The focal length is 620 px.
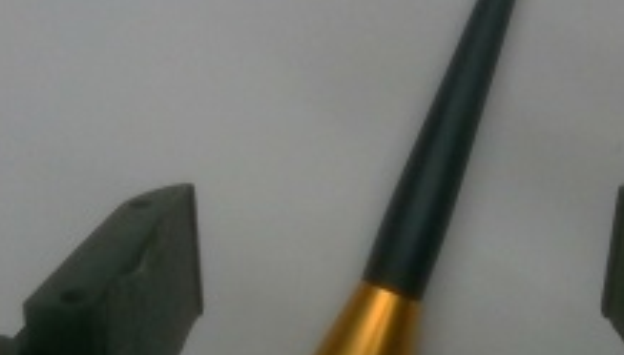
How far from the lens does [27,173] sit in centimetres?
19.9

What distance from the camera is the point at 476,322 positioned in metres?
0.171

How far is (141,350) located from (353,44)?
126 millimetres

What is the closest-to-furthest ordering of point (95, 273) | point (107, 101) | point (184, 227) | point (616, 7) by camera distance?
1. point (95, 273)
2. point (184, 227)
3. point (616, 7)
4. point (107, 101)

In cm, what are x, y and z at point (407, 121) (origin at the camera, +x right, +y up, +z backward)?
(2.8, 1.6, -17.8)

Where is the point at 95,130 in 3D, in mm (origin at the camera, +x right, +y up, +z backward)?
(-66, 15, -196)

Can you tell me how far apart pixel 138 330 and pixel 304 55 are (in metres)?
0.123

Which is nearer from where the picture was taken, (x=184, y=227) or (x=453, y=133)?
(x=184, y=227)

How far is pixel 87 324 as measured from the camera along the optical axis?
2.60 inches

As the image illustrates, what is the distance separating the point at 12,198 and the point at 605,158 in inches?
6.97

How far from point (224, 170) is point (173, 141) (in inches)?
0.73

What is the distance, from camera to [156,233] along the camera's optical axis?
3.34 inches

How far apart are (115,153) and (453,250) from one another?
10.5 cm

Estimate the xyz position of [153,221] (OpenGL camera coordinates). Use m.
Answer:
(-0.022, -0.006, -0.087)

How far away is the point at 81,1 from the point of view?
0.655ft

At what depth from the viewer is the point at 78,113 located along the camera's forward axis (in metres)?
0.197

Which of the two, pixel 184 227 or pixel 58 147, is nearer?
pixel 184 227

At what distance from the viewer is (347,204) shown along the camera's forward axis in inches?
7.07

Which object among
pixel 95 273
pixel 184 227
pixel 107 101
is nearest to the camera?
pixel 95 273

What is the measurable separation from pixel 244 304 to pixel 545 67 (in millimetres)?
110

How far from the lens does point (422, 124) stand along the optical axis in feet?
0.580

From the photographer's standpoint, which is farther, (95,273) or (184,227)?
(184,227)

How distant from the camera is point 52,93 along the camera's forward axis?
19.9 centimetres
